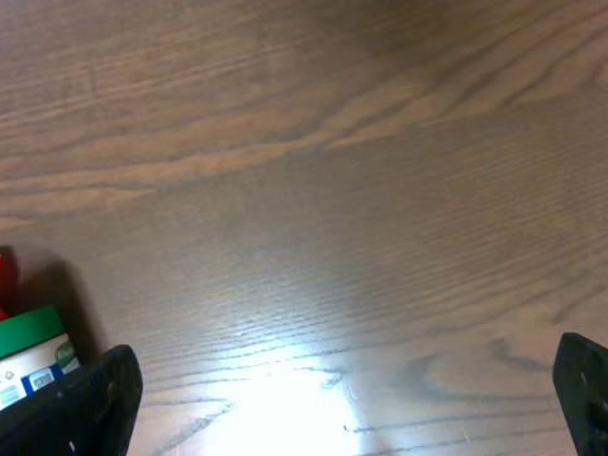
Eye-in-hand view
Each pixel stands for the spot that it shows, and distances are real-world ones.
How far from point [266, 341] is point [39, 224]?
About 20.7 centimeters.
Say the depth of point [202, 29].
About 33.0 centimeters.
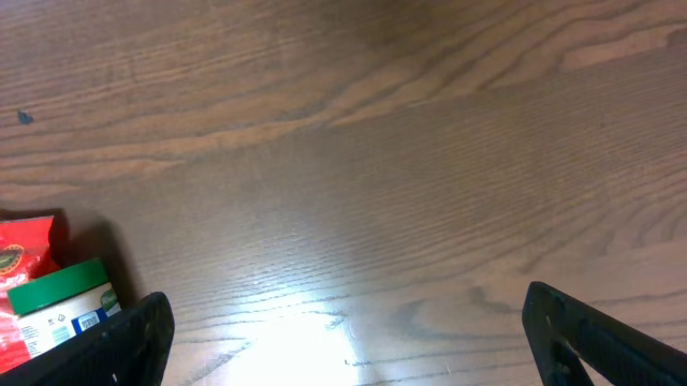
How far from point [295, 193] is point [361, 198]?
About 6.2 centimeters.
Say the depth of point [152, 158].
About 32.7 centimeters.
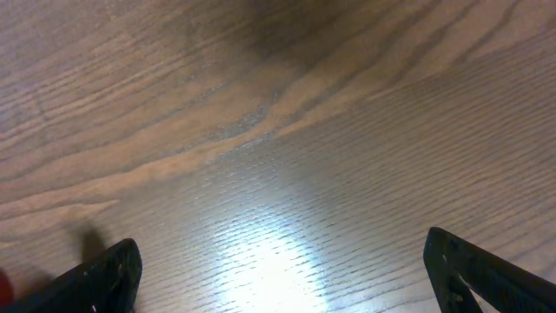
How far from point [124, 265] is point [552, 212]?
About 28.3 centimeters.
Say the depth of point [286, 48].
About 20.9 centimeters.
